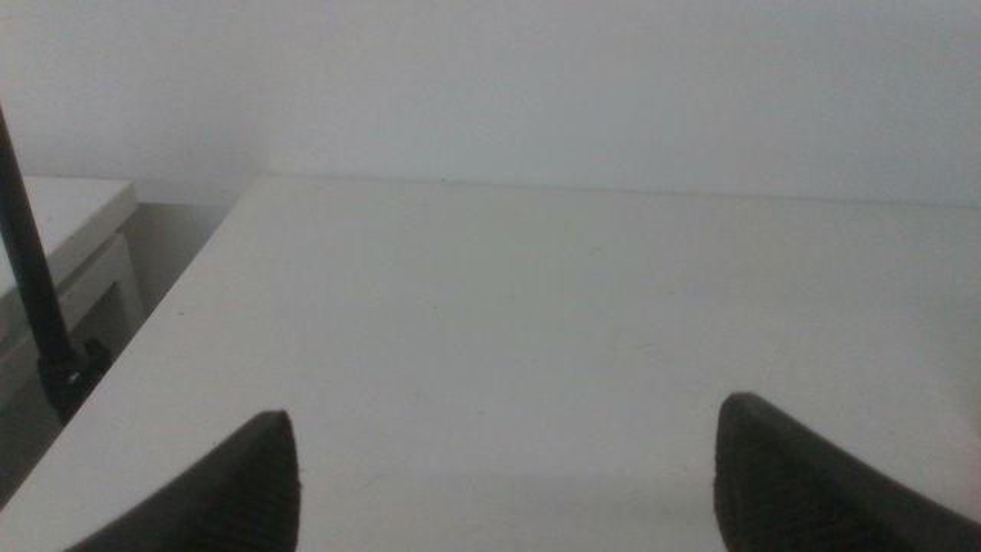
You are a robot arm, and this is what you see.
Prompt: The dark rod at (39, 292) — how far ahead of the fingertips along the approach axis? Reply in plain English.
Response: 29 centimetres along the approach axis.

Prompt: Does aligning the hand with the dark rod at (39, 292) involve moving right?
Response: no

